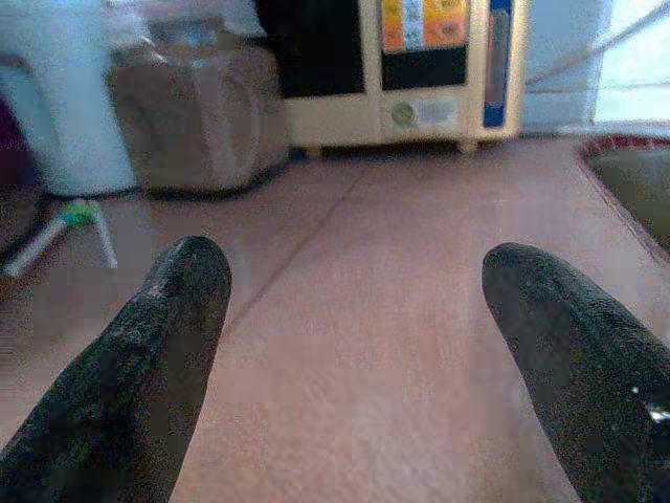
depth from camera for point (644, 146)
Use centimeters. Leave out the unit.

40.0

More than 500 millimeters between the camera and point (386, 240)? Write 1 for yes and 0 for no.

0

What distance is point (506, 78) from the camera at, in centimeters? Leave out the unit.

34.0

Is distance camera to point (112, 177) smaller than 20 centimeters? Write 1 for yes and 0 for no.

0

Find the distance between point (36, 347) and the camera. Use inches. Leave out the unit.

7.4

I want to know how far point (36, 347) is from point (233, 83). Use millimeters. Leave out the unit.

219

